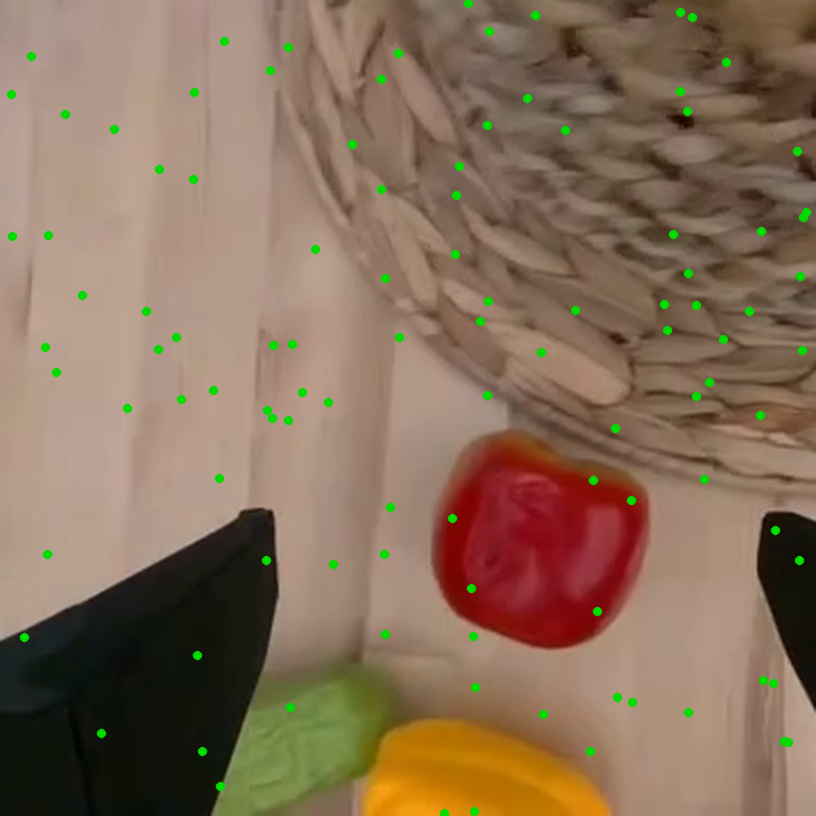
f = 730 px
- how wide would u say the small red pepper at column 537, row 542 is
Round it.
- 6 centimeters
